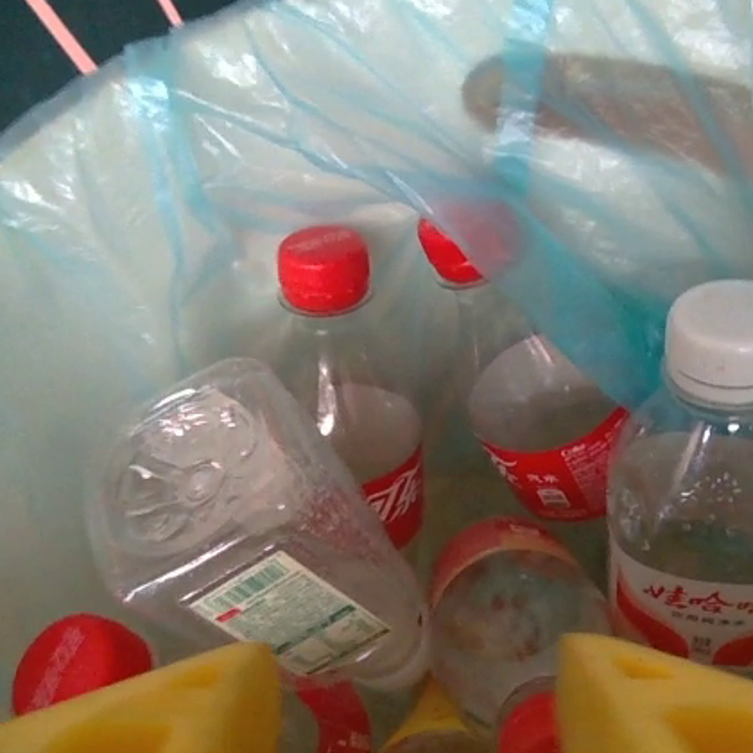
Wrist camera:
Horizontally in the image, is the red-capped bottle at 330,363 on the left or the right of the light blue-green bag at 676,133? Left
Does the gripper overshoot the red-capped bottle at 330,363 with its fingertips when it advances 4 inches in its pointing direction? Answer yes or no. No
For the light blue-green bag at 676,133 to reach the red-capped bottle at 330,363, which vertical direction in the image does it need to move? Down
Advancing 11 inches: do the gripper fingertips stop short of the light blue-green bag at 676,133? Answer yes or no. No
